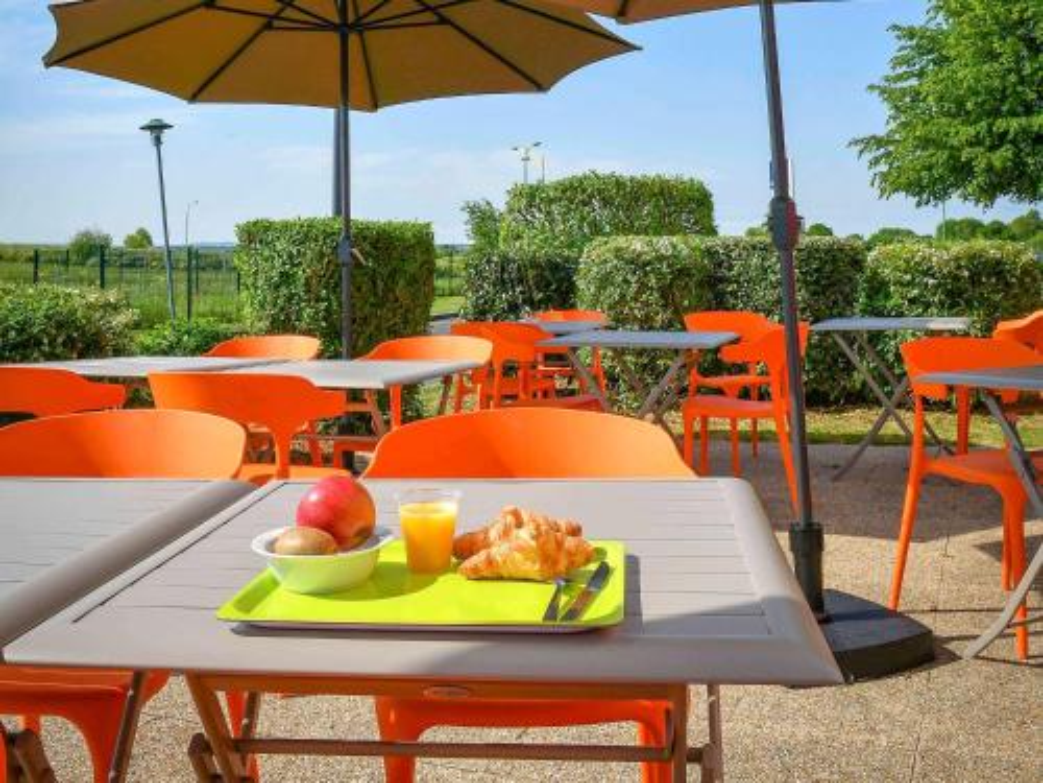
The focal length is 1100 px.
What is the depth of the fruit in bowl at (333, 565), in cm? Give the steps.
Edges: (251, 539), (393, 539)
Physical span ≈ 15.2 cm
Span in pixels = 393 − 251 = 142 px
Depth = focal length × physical span / span in pixels = 1100 × 15.2 / 142 = 117.7 cm
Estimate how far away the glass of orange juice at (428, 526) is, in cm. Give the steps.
Edges: (428, 488), (428, 574)
Physical span ≈ 10.1 cm
Span in pixels = 574 − 488 = 86 px
Depth = focal length × physical span / span in pixels = 1100 × 10.1 / 86 = 129.2 cm
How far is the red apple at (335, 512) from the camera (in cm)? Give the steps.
Edges: (295, 512), (376, 512)
Physical span ≈ 9.5 cm
Span in pixels = 376 − 295 = 81 px
Depth = focal length × physical span / span in pixels = 1100 × 9.5 / 81 = 129.0 cm
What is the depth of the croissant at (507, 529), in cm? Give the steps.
Edges: (453, 550), (580, 524)
Physical span ≈ 15.2 cm
Span in pixels = √((580 − 453)² + (550 − 524)²) = 130 px
Depth = focal length × physical span / span in pixels = 1100 × 15.2 / 130 = 128.6 cm
